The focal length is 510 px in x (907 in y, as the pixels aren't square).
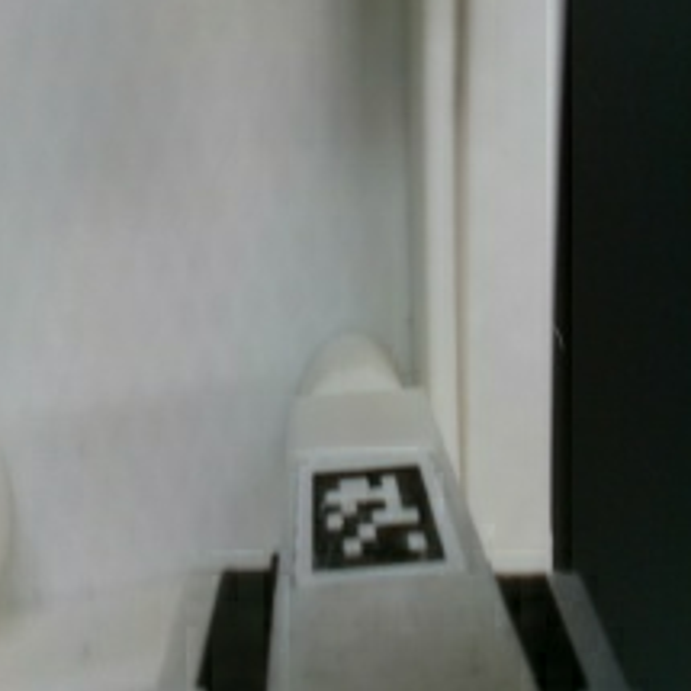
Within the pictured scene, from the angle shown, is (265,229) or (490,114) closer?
(490,114)

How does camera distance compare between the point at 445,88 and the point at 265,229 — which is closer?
the point at 445,88

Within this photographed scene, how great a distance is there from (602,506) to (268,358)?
0.105 metres

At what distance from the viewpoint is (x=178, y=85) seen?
0.137 m

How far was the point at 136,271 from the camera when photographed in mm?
142

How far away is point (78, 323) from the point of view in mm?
143

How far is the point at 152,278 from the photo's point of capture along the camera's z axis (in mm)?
143

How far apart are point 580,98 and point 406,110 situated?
0.159 feet

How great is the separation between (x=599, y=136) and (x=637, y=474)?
0.195ft

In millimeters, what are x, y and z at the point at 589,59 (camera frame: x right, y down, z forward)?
(67, -44, 140)

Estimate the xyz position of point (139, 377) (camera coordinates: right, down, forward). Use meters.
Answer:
(-0.059, 0.005, 0.146)

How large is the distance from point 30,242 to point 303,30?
3.22 inches

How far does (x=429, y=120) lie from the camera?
11.4cm

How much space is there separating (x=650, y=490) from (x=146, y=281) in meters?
0.154

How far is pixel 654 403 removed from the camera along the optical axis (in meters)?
0.153

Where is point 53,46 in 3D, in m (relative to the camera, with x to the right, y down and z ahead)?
(-0.077, -0.044, 0.134)

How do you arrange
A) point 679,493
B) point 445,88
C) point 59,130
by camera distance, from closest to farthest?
point 445,88 → point 59,130 → point 679,493

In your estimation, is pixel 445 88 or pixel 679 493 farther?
pixel 679 493

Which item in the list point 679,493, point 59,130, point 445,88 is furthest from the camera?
point 679,493

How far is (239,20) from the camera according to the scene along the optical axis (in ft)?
0.444

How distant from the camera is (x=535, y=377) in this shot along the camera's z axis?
122 mm

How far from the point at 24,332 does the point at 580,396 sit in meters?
0.161

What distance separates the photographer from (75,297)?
142 millimetres
